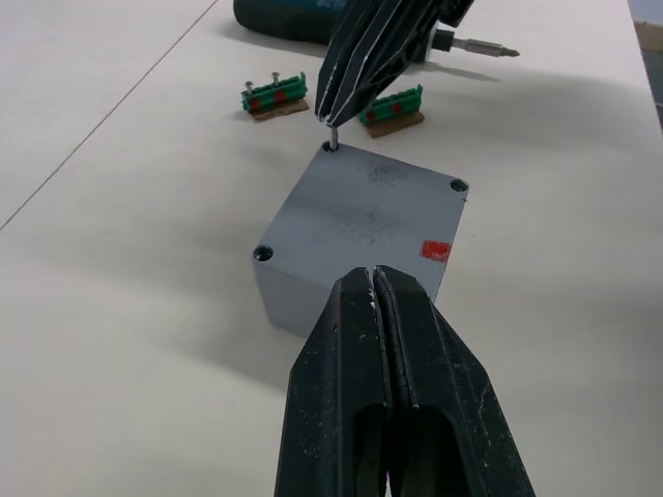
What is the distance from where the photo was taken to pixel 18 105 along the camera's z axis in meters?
0.301

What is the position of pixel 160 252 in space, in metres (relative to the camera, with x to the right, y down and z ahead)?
(-0.096, 0.002, 0.229)

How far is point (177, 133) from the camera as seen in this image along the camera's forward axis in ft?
0.942

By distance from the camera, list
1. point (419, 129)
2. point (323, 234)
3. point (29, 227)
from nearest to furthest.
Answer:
point (323, 234) < point (29, 227) < point (419, 129)

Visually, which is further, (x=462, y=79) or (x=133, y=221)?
(x=462, y=79)

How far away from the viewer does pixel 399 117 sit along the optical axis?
0.973 ft

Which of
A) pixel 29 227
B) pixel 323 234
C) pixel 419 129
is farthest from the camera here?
pixel 419 129

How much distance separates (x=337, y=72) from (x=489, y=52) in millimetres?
221

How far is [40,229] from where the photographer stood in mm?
237

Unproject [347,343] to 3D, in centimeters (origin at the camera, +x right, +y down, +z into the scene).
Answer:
(0.3, 1.5, 6.5)

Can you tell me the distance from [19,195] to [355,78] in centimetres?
22.4

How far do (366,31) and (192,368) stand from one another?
0.165 metres

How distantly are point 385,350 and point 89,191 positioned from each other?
25.4 centimetres

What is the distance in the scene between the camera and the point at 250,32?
362 mm

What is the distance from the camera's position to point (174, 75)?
1.070ft

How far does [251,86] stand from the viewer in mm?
291

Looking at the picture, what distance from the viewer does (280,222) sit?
0.171 metres

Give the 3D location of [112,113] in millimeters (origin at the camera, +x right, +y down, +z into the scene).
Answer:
(-161, -99, 298)

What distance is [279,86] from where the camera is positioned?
289 millimetres

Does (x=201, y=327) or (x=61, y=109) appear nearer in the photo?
(x=201, y=327)

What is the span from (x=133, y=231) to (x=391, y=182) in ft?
0.503

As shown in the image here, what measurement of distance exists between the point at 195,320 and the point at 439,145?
199mm
